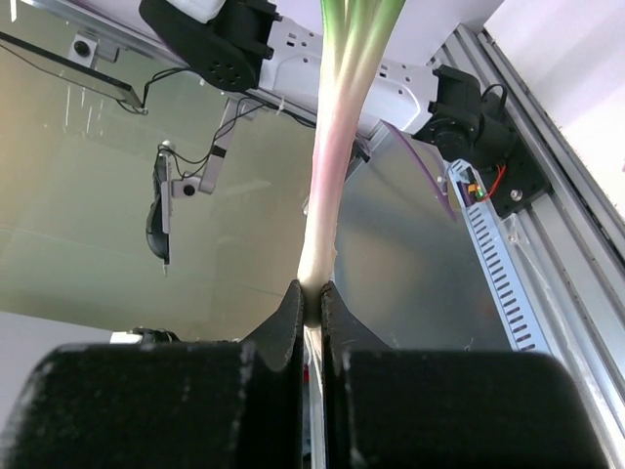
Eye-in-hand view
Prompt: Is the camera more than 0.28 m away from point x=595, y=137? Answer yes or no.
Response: yes

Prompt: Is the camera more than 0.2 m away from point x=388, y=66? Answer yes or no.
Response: yes

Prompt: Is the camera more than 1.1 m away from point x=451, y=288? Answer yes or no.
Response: no

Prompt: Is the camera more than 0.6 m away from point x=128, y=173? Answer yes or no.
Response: yes

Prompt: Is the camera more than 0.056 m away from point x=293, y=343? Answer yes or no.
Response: yes

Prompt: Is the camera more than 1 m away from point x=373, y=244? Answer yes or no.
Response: no

